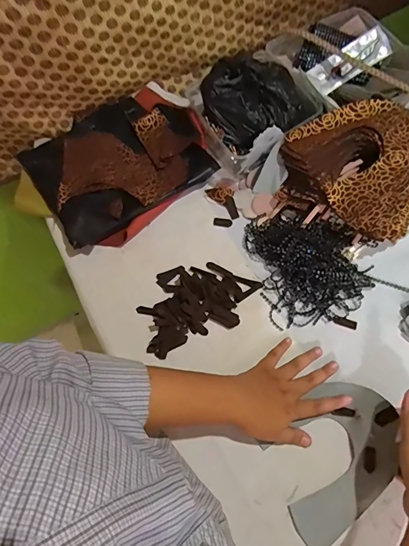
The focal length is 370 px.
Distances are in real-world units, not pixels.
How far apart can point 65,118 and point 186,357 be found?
0.450 meters

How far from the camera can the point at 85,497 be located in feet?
0.575

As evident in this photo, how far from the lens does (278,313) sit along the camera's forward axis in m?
0.500

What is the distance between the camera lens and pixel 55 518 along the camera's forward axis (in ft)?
0.527

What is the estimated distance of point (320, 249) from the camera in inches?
19.97

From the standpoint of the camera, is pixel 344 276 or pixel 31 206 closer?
pixel 344 276

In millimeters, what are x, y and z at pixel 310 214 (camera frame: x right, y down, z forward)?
(146, -81, 516)

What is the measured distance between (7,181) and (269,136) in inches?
18.85

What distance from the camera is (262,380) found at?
43.5cm

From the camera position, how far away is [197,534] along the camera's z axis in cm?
24.1

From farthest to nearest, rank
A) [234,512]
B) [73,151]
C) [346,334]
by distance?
[73,151] → [346,334] → [234,512]

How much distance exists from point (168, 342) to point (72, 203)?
0.248m

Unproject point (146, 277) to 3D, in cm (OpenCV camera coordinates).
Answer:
(-8.1, 0.6, 52.5)

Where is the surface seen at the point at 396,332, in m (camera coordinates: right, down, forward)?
(0.250, 0.078, 0.488)

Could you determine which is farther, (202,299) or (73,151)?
(73,151)

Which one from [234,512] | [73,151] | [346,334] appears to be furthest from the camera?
[73,151]

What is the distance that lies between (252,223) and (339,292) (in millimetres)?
155

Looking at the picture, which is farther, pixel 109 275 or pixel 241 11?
pixel 241 11

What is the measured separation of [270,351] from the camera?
47.6cm

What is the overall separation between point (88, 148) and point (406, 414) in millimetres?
544

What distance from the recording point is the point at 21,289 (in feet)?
3.304

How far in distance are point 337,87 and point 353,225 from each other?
0.265m

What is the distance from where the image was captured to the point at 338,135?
517 millimetres
